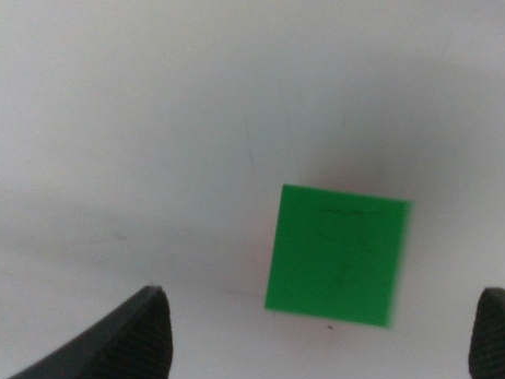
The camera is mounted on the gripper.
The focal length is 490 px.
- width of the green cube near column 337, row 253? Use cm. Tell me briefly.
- The true width of the green cube near column 337, row 253 is 4.9 centimetres.
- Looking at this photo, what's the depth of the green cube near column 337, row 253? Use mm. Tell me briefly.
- The distance between the lens and the green cube near column 337, row 253 is 193 millimetres.
